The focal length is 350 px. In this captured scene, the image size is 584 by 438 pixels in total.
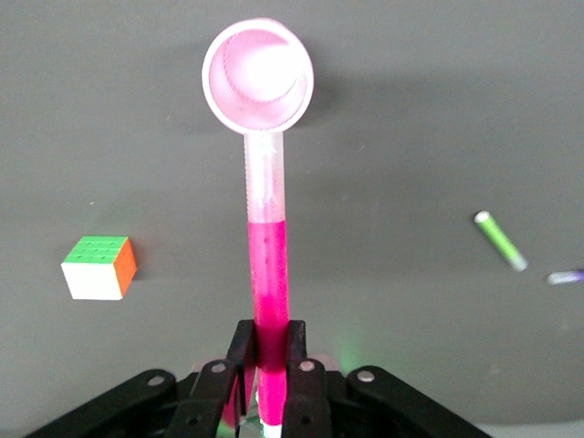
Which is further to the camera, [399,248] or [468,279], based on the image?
[468,279]

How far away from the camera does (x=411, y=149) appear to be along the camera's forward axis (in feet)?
1.408

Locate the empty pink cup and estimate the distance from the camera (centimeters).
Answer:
[257,77], 37.1 centimeters

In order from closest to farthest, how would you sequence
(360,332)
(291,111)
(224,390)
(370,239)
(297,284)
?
(224,390)
(291,111)
(370,239)
(297,284)
(360,332)

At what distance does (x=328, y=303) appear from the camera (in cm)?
56.3

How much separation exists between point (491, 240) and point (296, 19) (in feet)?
1.306

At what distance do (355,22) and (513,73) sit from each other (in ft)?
0.613

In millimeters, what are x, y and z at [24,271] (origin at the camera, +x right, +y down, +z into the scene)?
(-388, 70, 502)

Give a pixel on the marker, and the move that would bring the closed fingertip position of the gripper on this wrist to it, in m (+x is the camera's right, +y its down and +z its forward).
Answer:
(266, 275), offset (-0.001, -0.042, -0.026)

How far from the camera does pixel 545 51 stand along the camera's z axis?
0.376 m

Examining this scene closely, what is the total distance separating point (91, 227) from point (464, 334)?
619 mm

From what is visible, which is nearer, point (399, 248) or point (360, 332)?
point (399, 248)

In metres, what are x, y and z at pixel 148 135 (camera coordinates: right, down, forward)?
(-0.169, -0.101, 0.405)

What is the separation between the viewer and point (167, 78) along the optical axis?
0.373 m

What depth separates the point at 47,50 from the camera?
1.159ft

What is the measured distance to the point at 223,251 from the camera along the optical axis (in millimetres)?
499

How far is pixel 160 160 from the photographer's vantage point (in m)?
0.422

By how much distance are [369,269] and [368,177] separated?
6.02 inches

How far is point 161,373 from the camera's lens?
0.113 meters
